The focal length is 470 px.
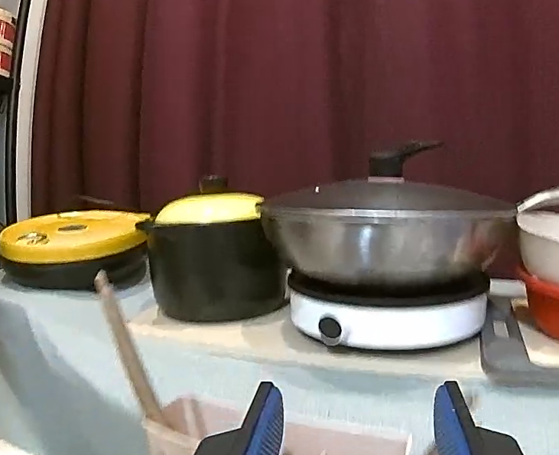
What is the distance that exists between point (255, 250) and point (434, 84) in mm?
486

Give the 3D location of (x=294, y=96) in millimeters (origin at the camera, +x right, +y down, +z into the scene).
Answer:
(25, -283, 999)

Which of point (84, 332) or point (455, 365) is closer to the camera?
point (455, 365)

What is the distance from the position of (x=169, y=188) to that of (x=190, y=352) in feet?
2.01

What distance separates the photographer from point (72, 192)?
1.21m

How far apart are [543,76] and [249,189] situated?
0.67 m

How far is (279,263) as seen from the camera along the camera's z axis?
2.274 feet

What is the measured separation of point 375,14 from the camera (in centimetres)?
88.3

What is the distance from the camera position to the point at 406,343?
0.48m

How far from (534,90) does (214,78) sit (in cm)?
70.8

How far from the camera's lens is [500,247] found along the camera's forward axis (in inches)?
19.47

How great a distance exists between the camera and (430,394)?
442mm

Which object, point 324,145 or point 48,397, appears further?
point 324,145

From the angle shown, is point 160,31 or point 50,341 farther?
point 160,31

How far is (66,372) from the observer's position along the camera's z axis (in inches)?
23.16

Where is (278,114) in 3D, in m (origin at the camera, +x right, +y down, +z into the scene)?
(-0.006, -0.247, 1.016)

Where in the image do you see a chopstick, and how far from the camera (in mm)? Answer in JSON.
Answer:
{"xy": [128, 351], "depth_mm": 296}

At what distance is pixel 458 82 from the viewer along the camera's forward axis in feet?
2.72
